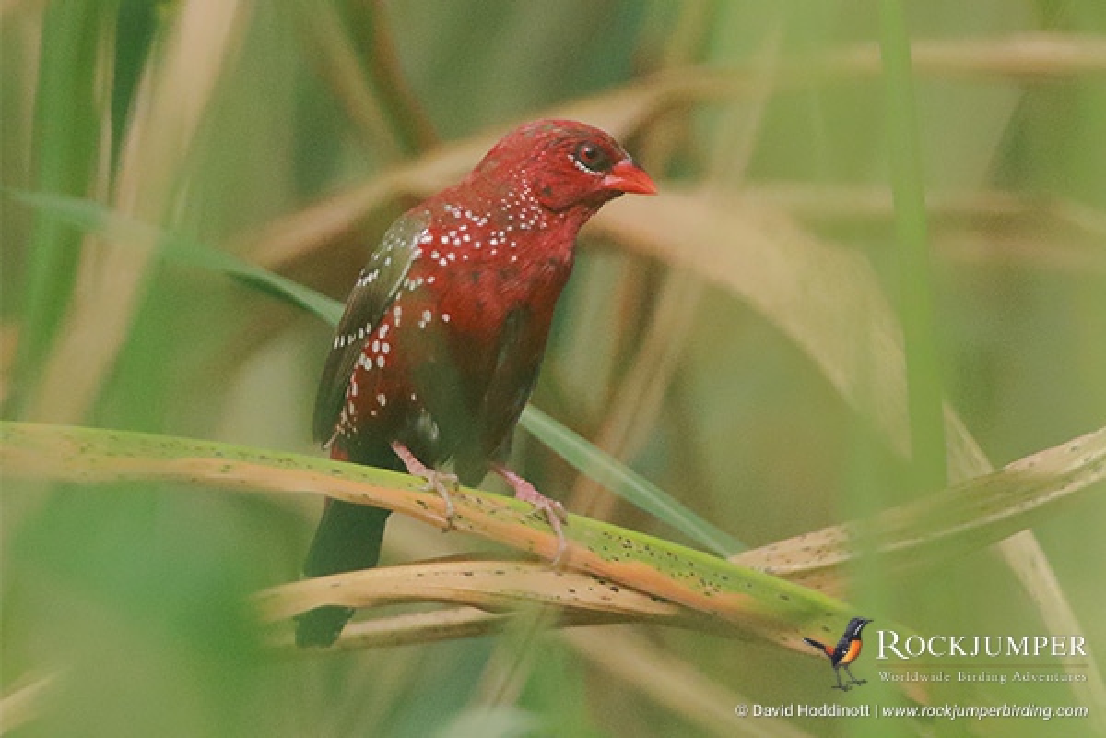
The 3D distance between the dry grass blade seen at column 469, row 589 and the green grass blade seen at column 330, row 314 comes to 0.06 meters.
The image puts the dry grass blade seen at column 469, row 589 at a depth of 0.29 meters.
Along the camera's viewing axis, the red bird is 0.31 meters out.
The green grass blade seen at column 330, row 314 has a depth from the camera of 0.32 meters.
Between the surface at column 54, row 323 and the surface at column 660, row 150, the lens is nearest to the surface at column 54, row 323.
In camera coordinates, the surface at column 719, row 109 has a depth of 0.31 meters.
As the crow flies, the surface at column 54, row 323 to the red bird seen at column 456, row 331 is 0.07 meters.
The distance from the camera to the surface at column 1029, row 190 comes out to 0.32 meters.
